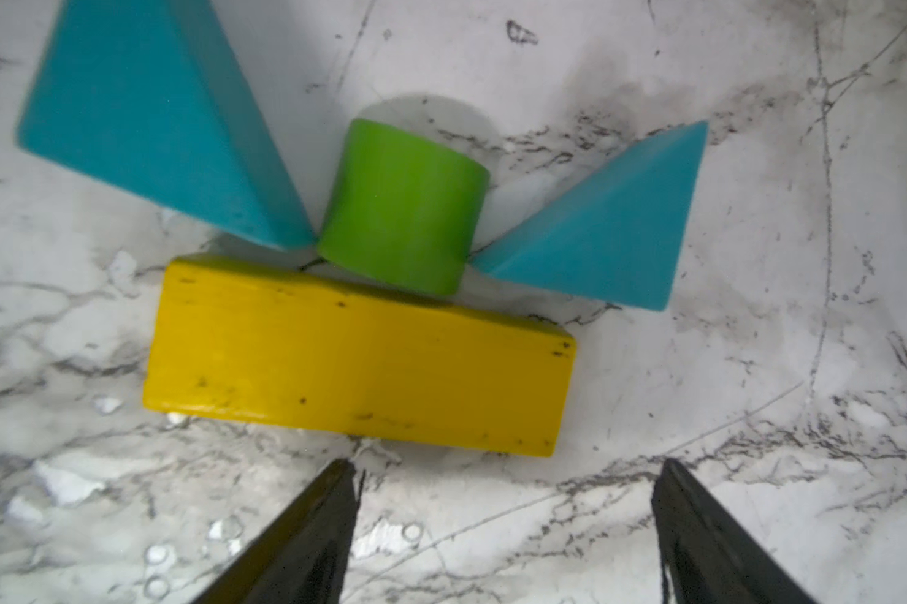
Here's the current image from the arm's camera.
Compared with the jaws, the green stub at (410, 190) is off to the left.
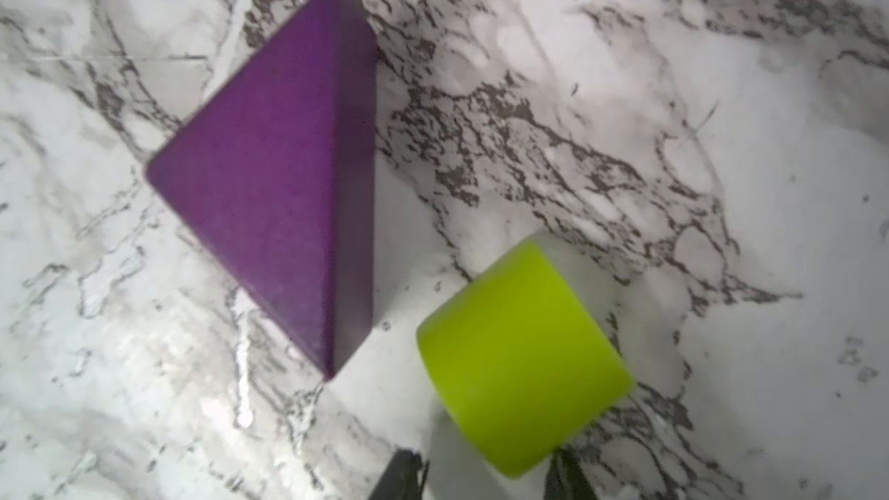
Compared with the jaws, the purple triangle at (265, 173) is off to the left.
